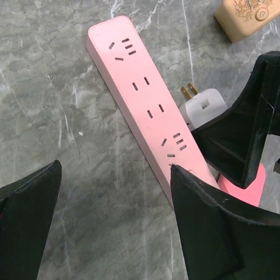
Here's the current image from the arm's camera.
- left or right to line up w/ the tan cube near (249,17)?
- Right.
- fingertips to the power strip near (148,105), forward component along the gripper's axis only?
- 7.7 centimetres.
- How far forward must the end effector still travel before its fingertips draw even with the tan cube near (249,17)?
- 21.1 centimetres.
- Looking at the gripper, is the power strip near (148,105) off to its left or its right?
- Right.
